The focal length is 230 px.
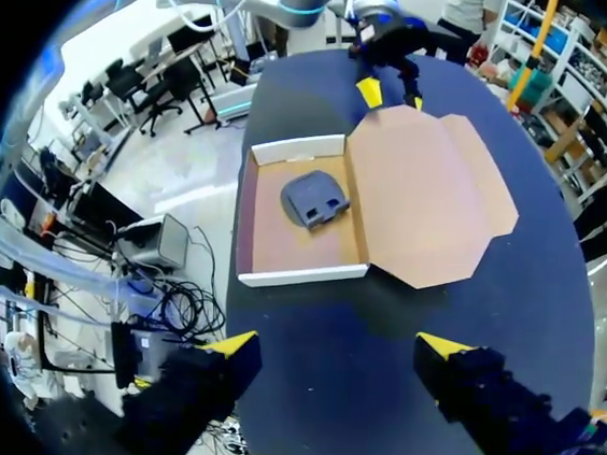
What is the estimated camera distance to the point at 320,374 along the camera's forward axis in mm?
218

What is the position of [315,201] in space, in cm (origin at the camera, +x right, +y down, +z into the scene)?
(1.6, -3.3, 29.1)

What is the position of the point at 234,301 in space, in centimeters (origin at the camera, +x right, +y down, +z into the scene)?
(-9.2, 9.3, 27.2)

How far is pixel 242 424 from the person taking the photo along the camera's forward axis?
200mm

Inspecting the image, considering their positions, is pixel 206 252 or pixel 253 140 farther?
pixel 206 252

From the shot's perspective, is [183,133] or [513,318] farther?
[183,133]

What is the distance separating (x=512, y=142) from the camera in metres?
0.332

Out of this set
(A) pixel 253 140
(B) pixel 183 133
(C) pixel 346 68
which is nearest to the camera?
(A) pixel 253 140

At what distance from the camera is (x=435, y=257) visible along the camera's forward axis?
0.201 m

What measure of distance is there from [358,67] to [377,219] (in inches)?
8.91

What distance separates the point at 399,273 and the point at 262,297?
6.54 inches

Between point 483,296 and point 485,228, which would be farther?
point 483,296

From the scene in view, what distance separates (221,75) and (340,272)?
297.0cm

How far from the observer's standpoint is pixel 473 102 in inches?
15.82

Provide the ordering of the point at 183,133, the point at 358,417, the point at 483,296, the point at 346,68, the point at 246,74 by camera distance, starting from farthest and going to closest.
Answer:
1. the point at 183,133
2. the point at 246,74
3. the point at 346,68
4. the point at 483,296
5. the point at 358,417

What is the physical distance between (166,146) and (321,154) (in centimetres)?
207.5

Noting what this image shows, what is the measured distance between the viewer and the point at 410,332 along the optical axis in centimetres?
22.2

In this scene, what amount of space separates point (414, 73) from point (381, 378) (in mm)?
446

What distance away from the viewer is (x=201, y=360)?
67 millimetres

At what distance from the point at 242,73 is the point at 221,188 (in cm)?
89.0

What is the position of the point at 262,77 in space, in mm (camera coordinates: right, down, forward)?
(-130, -423, 529)

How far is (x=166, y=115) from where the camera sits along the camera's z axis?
2108 millimetres

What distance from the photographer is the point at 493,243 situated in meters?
0.248
